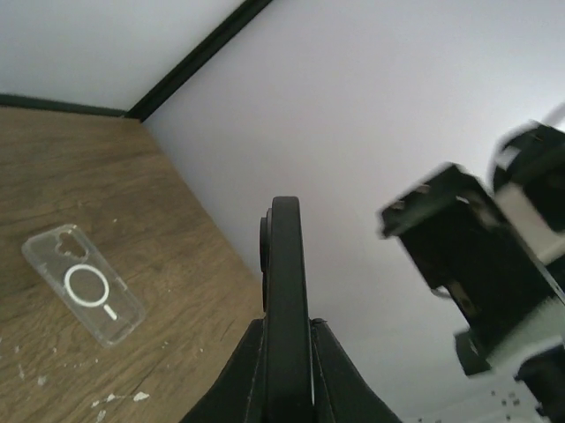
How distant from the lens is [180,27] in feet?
2.12

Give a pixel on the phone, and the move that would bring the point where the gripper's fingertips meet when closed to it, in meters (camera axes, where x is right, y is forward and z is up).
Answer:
[287, 265], offset (0.000, -0.020, 0.024)

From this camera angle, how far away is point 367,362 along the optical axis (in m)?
0.83

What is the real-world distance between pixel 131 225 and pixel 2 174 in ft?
0.58

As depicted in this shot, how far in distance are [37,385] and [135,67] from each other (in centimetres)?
57.1

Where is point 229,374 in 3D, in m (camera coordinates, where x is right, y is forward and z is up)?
(-0.010, 0.063, -0.029)

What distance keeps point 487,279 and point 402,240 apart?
6.2 centimetres

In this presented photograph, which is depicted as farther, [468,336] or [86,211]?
[86,211]

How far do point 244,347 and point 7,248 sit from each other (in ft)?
1.33

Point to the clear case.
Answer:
(82, 284)

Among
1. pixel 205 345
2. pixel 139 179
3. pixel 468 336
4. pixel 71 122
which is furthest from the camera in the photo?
pixel 139 179

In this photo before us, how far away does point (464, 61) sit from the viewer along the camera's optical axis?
0.67m

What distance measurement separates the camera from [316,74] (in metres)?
0.73

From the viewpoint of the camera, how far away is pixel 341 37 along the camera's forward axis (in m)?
0.70

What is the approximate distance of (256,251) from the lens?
32.61 inches

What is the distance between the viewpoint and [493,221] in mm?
228

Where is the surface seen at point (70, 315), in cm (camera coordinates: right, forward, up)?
(-23.5, 37.2, -11.1)

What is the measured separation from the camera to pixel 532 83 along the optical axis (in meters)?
0.66

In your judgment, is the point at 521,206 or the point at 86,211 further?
the point at 86,211
